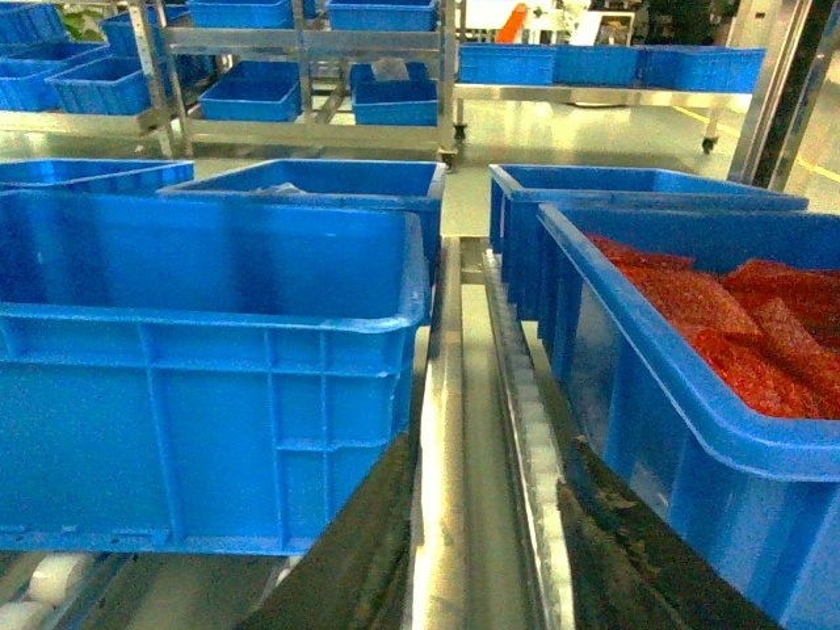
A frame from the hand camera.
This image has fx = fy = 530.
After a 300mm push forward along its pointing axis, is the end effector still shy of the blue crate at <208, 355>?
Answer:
no
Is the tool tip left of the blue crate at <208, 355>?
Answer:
no
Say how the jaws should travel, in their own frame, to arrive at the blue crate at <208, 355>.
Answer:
left: 126mm / down: 80mm / forward: 150mm
